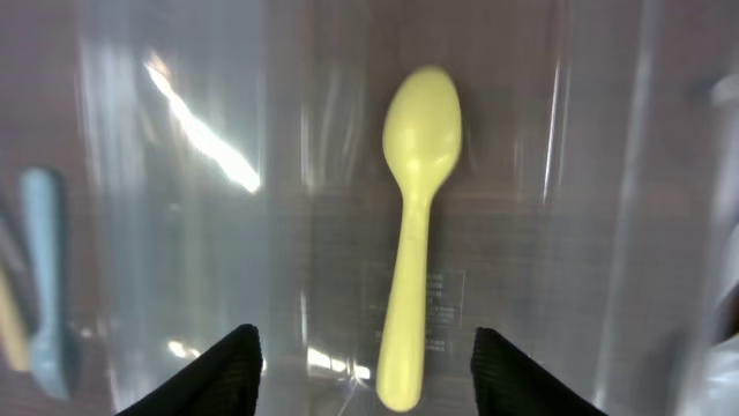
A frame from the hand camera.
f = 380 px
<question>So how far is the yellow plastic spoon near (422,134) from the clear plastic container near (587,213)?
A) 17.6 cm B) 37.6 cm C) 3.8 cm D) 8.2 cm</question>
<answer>D)</answer>
